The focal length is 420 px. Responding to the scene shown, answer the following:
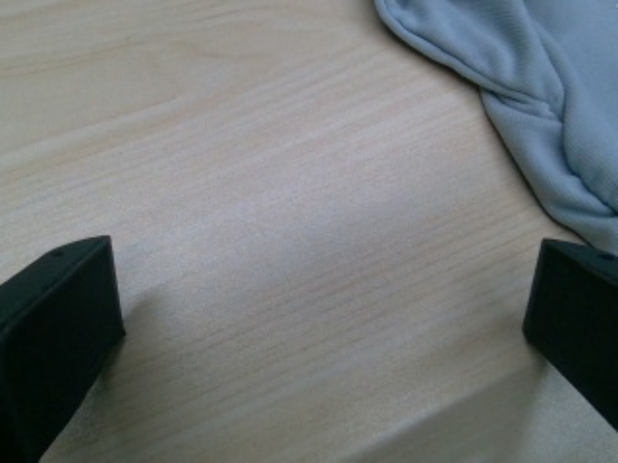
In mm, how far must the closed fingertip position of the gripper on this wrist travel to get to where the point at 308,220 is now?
12

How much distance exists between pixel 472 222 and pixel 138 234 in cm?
8.6

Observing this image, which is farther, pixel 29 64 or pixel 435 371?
pixel 29 64

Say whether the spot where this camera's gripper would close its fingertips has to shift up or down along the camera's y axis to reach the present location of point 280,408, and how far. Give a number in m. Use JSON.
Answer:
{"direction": "down", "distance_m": 0.030}

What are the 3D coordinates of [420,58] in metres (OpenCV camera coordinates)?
(0.035, -0.055, 0.136)

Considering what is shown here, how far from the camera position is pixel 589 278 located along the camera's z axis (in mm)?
73

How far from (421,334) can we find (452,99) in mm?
73

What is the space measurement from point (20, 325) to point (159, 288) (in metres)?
0.042

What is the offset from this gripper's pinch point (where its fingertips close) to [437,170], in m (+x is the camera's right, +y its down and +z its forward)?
(0.032, -0.024, 0.004)

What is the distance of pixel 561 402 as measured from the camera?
9.3cm

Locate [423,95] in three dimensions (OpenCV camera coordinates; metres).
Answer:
(0.035, -0.041, 0.129)

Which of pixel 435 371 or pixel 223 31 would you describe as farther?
pixel 223 31

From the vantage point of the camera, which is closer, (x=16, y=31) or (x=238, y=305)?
(x=238, y=305)

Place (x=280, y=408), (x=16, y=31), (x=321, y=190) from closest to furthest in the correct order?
(x=280, y=408) < (x=321, y=190) < (x=16, y=31)

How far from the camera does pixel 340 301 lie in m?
0.100

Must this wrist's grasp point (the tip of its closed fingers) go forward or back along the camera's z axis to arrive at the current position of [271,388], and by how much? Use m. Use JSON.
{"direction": "back", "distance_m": 0.023}

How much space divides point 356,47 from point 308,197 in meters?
0.059

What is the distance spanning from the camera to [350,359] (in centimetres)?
9.5

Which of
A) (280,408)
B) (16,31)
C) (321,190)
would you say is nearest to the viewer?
(280,408)

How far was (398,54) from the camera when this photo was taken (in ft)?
0.448

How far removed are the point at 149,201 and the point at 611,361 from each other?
0.339ft

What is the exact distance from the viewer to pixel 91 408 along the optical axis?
0.286ft

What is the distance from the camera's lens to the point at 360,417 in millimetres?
90

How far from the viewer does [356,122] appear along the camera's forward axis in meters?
0.124

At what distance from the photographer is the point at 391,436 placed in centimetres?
8.8

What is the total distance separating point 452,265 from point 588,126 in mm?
52

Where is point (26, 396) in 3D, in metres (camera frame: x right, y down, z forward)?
(-0.041, 0.024, 0.058)
